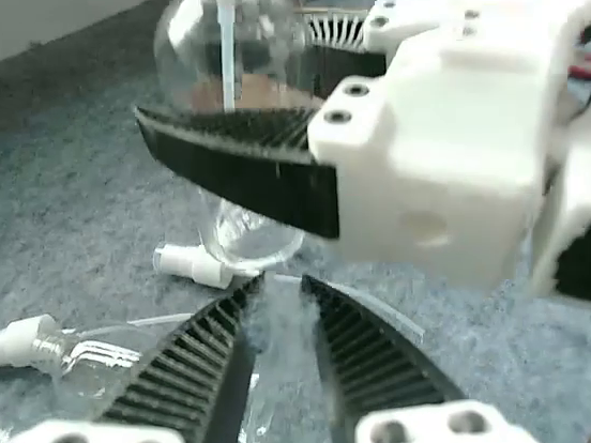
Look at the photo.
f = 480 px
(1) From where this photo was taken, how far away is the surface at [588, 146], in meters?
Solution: 0.090m
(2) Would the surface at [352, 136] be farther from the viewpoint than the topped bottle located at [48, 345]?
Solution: No
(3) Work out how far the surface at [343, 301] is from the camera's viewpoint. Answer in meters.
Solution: 0.117m
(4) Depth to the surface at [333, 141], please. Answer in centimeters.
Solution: 9.0cm
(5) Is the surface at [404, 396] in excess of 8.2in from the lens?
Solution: No
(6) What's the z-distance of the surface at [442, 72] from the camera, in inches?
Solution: 3.9in
